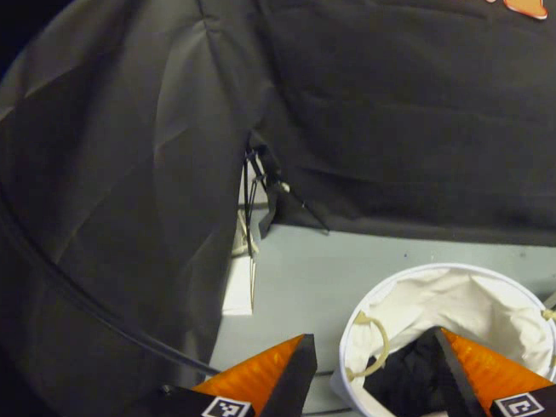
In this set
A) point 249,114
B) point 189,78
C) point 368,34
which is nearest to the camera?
point 368,34

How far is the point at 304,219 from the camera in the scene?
1.125 metres

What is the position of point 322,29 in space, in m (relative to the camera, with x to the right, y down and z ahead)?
(0.070, -0.572, 0.608)

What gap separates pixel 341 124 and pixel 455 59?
0.416m

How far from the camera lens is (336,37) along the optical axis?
2.008 ft

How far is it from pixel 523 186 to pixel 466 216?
26.3 cm

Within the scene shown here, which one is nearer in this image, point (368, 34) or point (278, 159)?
point (368, 34)

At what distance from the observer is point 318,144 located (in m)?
0.887

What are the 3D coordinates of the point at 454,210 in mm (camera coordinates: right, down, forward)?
(637, 4, 843)

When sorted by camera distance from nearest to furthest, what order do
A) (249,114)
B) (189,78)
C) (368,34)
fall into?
(368,34) < (189,78) < (249,114)

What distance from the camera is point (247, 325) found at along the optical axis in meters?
0.854

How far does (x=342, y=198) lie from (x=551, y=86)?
86.7 centimetres

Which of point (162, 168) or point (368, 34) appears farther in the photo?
point (162, 168)

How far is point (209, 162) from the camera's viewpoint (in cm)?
84.9

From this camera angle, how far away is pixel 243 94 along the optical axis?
32.65 inches

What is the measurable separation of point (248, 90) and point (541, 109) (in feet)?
3.042

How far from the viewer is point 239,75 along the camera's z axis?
787mm

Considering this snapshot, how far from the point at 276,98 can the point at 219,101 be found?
0.191 metres

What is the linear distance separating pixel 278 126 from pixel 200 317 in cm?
77.1

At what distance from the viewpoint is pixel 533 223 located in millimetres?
705

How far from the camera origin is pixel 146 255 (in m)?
0.677

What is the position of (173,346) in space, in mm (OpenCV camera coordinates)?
(-345, 432, 663)
